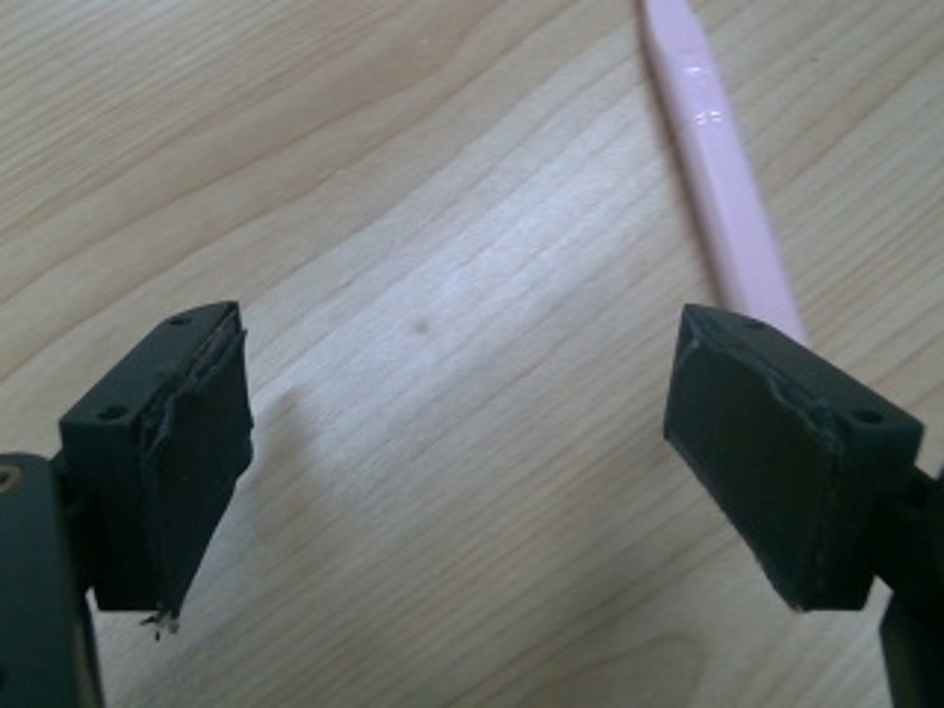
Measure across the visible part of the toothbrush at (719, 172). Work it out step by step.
Actual size ≈ 1.5 cm
Edges: (688, 183), (750, 163)
Apparent size = √((750 - 688)² + (183 - 163)²) = 65 px
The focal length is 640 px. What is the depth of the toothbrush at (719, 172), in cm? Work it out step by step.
Distance = focal length × actual size / apparent size = 640 × 1.5 / 65 = 14.8 cm
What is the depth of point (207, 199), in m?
0.14
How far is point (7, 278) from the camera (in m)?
0.13
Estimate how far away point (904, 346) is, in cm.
13.2
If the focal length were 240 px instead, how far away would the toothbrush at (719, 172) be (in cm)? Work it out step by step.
Distance = focal length × actual size / apparent size = 240 × 1.5 / 65 = 5.5 cm
